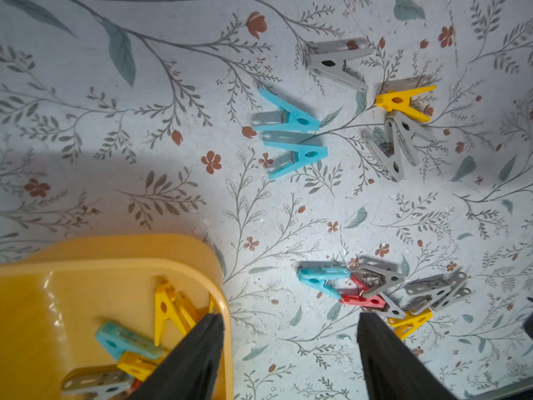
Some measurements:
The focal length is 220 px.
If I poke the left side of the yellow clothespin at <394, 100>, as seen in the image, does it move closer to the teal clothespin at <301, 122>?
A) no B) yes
A)
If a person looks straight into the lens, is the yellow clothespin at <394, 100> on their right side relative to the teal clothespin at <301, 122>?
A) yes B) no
B)
